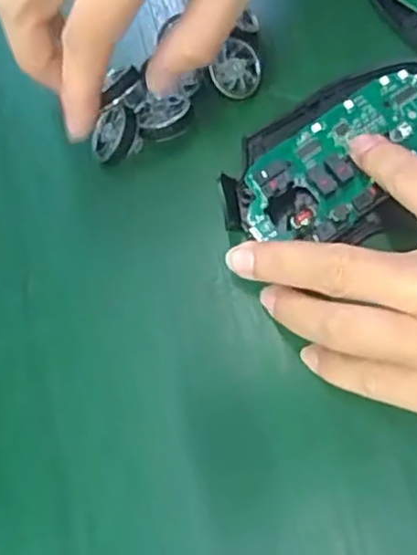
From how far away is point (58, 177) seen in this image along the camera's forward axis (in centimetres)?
29.5

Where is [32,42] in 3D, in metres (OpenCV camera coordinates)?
(-0.063, -0.084, 0.230)

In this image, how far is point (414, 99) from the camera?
0.265 m

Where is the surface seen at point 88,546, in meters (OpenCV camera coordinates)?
(-0.047, 0.106, 0.266)

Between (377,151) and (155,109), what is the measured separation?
0.094 m

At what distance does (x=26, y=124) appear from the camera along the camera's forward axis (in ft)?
0.990

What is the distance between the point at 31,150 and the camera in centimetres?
29.8

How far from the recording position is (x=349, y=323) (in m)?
0.206

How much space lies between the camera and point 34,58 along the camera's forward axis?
9.24 inches

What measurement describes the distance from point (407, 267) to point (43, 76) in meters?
0.150

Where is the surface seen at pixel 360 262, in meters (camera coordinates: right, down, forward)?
(0.050, -0.005, 0.208)

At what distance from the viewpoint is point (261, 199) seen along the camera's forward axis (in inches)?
10.29

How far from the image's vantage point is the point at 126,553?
0.267 meters

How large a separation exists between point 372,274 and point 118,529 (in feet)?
0.492

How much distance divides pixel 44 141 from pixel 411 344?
0.625 feet

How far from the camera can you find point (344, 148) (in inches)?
10.31

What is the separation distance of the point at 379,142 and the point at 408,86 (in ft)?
0.136
